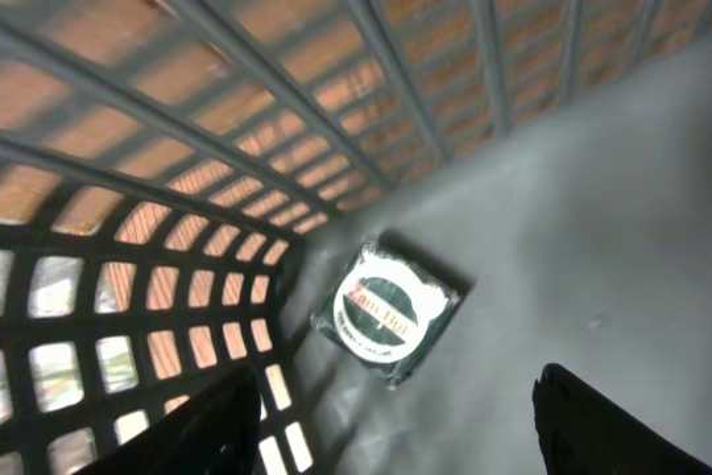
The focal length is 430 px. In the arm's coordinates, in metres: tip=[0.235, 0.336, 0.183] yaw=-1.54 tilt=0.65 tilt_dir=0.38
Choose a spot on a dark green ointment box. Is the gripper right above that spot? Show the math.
Dark green ointment box: pixel (383, 316)
Going straight down, the gripper lands at: (460, 337)
Error right in the image ≈ -0.041 m
Error up in the image ≈ 0.013 m
Image right, in the arm's axes = (cos(yaw), sin(yaw)) = (cos(-1.54), sin(-1.54)) = (0.031, -1.000)
Image up, in the arm's axes = (-sin(yaw), cos(yaw)) = (1.000, 0.031)
Move = error right × image right + error up × image up = -0.041 × (0.031, -1.000) + 0.013 × (1.000, 0.031) = (0.012, 0.041) m
New position = tip + move = (0.235, 0.336) + (0.012, 0.041) = (0.247, 0.377) m
Length of the move = √(0.012² + 0.041²) = 0.043 m
Lined up (within 0.02 m)? 0.043 ≥ 0.02, so no
